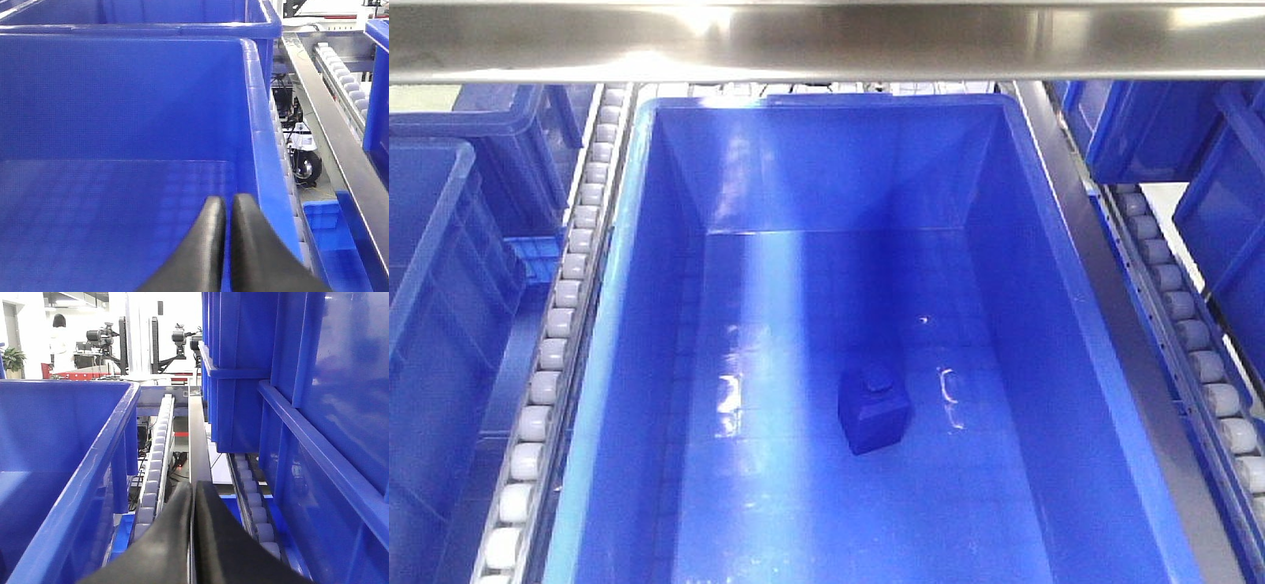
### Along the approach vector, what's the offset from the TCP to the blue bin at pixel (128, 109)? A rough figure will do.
13 in

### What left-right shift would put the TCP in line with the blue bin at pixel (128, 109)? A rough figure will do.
4 in to the left

